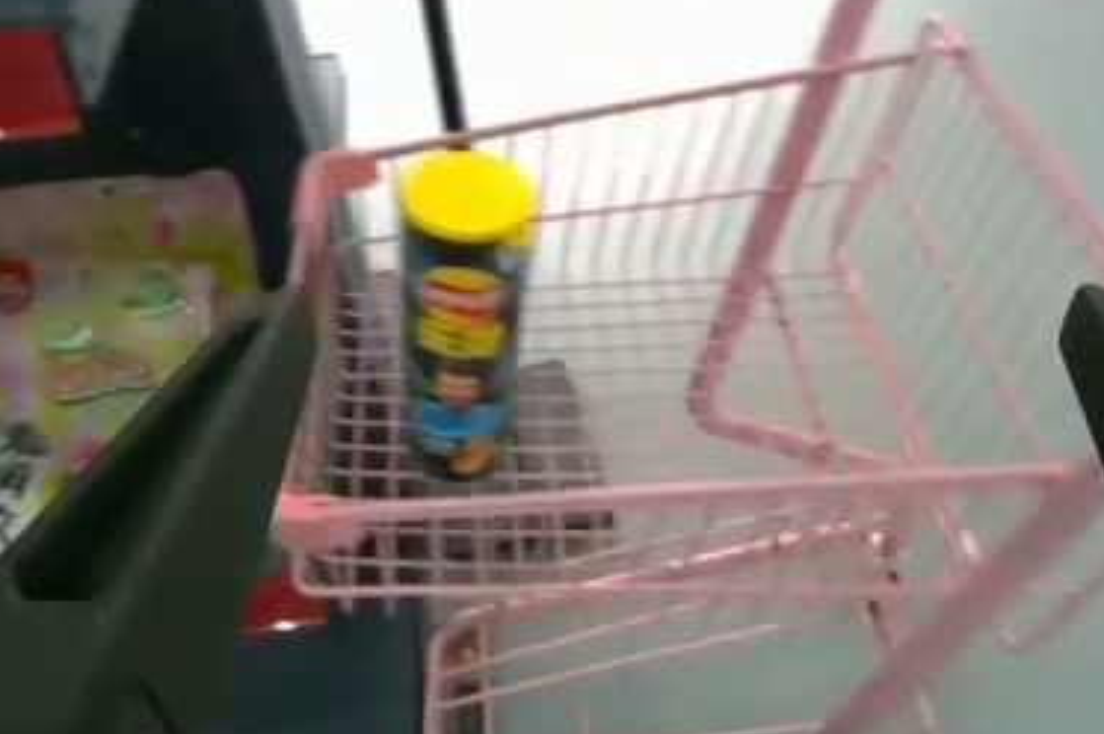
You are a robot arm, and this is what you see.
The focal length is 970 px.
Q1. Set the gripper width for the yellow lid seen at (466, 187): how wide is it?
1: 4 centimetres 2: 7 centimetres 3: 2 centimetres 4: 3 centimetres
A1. 2

